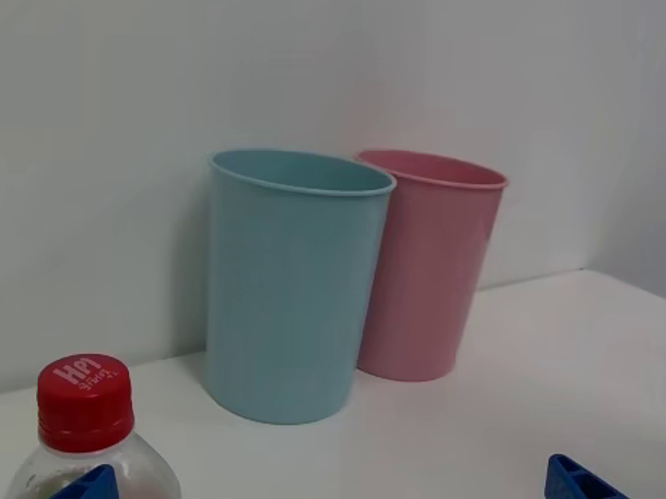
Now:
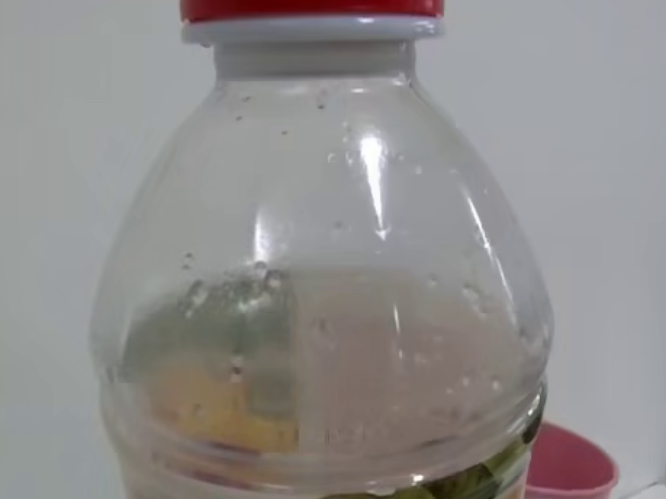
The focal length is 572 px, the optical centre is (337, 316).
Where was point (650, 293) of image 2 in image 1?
[586, 66]
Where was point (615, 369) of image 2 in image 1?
[547, 139]
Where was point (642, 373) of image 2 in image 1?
[573, 148]
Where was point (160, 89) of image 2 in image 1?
out of view
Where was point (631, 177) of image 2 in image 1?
out of view
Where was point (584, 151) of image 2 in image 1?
out of view
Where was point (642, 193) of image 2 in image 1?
out of view
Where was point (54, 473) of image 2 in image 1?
[34, 133]
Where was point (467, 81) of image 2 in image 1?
out of view
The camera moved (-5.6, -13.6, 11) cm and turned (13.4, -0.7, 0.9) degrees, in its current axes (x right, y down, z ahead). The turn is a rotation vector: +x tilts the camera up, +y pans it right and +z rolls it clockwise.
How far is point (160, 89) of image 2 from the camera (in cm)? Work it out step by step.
Same point in image 1: out of view, so can't triangulate
Estimated depth: about 35.0 cm
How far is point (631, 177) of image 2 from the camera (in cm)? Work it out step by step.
Same point in image 1: out of view, so can't triangulate
Estimated depth: about 65.6 cm
